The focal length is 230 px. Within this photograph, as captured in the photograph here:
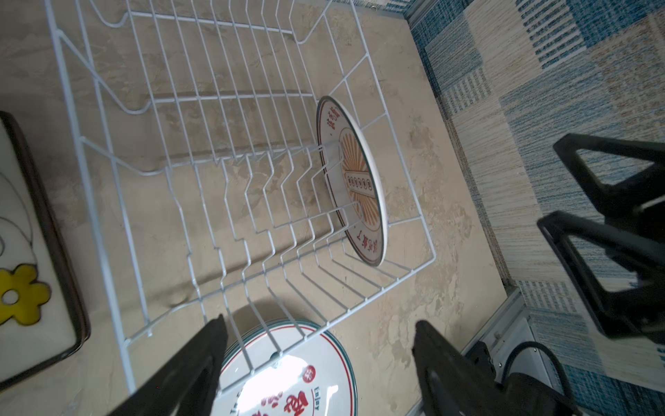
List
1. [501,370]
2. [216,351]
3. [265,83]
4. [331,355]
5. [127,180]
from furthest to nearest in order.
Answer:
1. [501,370]
2. [265,83]
3. [331,355]
4. [127,180]
5. [216,351]

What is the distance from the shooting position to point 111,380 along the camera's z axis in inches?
9.14

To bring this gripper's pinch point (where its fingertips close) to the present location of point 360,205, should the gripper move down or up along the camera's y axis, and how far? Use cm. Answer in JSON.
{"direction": "up", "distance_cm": 4.5}

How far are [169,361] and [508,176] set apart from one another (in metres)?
0.705

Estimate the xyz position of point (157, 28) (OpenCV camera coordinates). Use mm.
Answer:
(-221, -220, 317)

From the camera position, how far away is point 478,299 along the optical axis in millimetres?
515

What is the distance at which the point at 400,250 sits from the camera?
439mm

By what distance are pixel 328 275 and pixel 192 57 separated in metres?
0.359

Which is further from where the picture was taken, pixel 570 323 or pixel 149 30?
pixel 570 323

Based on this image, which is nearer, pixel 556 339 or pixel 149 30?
pixel 149 30

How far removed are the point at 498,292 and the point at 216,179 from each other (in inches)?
25.87

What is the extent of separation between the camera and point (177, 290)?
271mm

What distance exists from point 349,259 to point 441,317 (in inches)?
9.36

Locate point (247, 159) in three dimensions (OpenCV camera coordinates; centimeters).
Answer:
(-10.2, -5.5, 33.3)

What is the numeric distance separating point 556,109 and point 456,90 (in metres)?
0.211

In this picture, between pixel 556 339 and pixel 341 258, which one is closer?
pixel 341 258

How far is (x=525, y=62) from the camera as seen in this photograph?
48.3 cm

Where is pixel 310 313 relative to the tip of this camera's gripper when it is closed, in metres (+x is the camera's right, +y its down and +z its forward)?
(-0.012, 0.102, 0.244)

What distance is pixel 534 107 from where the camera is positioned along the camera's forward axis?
19.22 inches

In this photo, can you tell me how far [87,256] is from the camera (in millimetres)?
242

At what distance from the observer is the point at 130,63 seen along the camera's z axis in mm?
295

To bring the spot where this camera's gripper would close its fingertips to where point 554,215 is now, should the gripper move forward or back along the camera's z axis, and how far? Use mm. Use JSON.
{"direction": "forward", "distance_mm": 53}

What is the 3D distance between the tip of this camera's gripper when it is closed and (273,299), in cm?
24.4

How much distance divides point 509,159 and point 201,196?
25.72 inches

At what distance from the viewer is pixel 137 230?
265 mm

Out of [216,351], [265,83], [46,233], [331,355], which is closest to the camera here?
[216,351]

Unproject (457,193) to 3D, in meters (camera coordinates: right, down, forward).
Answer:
(0.330, -0.016, 0.556)
